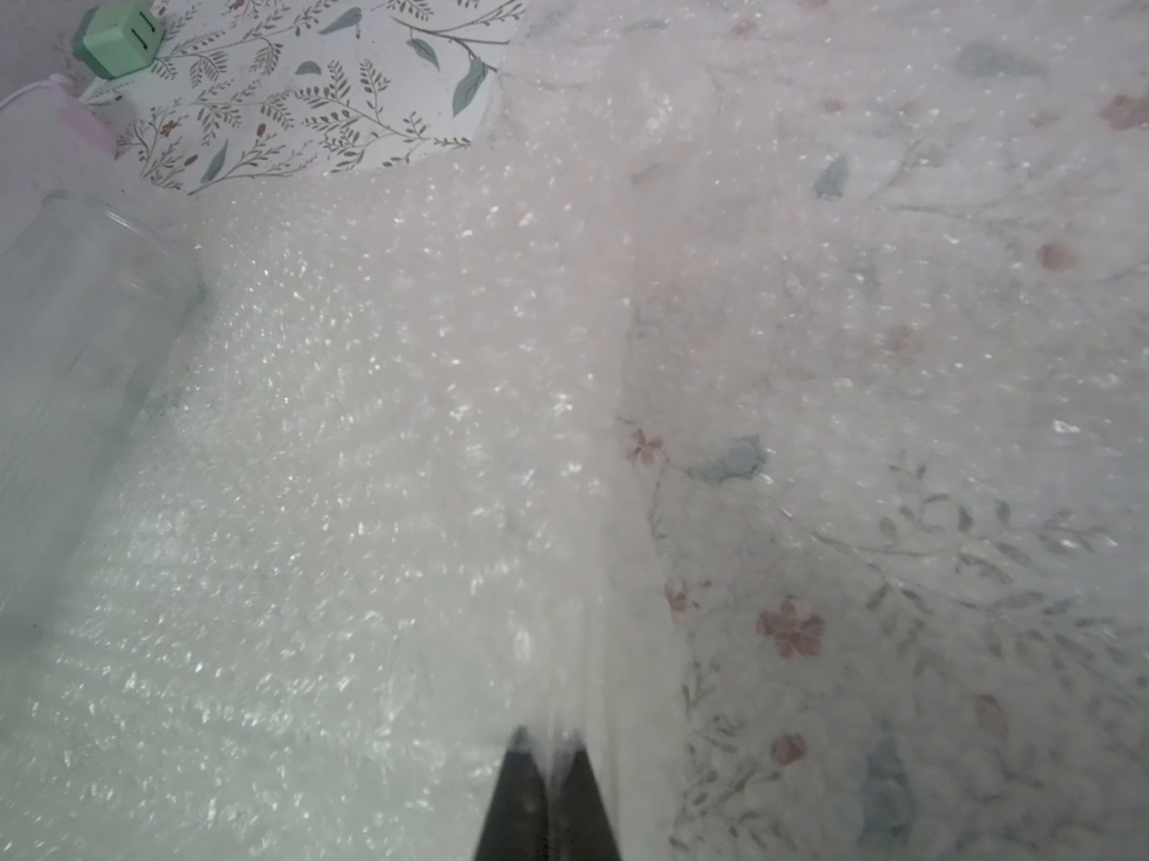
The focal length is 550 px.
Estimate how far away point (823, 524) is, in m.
0.17
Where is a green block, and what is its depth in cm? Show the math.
Position in the image: (117, 38)
Opposite edges: (74, 53), (158, 24)
Apparent span = √((158 − 74)² + (53 − 24)²) = 89 px
Real span ≈ 6.1 cm
Distance = focal length × real span ÷ apparent span = 550 × 6.1 ÷ 89 = 37.7 cm
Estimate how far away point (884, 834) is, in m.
0.14
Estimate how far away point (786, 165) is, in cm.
21.7
